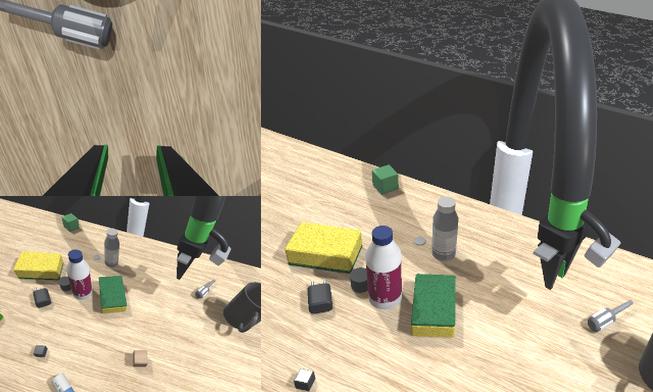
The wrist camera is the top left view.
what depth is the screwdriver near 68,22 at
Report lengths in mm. 134 mm
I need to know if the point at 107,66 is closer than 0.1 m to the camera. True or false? false
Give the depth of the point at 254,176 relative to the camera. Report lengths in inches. 7.3 in
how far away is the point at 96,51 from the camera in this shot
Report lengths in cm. 16.2 cm
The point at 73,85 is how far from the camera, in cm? 17.0 cm
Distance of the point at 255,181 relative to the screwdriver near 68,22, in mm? 225 mm
